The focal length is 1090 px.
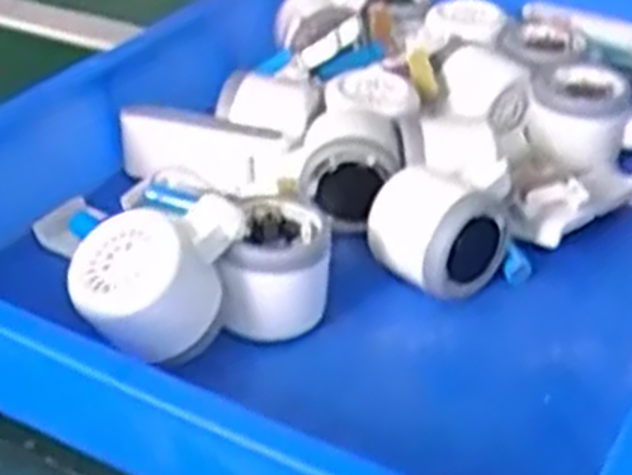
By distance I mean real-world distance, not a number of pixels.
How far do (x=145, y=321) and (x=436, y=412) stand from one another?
13.9cm

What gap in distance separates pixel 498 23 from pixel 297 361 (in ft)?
1.075

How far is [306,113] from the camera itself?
0.631 m

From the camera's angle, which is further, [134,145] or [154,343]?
[134,145]

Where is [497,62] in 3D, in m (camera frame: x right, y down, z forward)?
(0.114, -0.110, 0.687)

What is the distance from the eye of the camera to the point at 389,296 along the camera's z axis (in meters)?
0.569

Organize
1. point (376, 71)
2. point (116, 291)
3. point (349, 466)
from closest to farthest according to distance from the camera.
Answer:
point (349, 466), point (116, 291), point (376, 71)

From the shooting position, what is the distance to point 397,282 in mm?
576

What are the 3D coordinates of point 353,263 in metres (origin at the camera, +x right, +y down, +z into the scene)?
(0.021, 0.014, 0.595)

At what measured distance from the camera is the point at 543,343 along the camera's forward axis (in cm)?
54.0

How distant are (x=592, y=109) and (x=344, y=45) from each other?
0.159 meters

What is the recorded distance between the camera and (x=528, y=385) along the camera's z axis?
0.510 metres

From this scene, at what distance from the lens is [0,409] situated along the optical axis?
1.610ft

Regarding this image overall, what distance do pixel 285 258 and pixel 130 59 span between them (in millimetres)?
195

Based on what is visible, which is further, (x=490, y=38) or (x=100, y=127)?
(x=490, y=38)

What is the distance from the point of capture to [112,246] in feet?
1.611

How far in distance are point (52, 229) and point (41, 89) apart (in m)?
0.077

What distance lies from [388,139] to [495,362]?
0.156m

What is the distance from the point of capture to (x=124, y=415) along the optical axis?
19.20 inches

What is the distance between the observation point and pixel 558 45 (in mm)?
717

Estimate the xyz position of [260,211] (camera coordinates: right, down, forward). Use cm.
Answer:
(-2.8, -1.3, 53.9)

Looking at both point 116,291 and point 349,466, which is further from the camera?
point 116,291

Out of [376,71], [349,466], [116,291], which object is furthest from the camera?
[376,71]
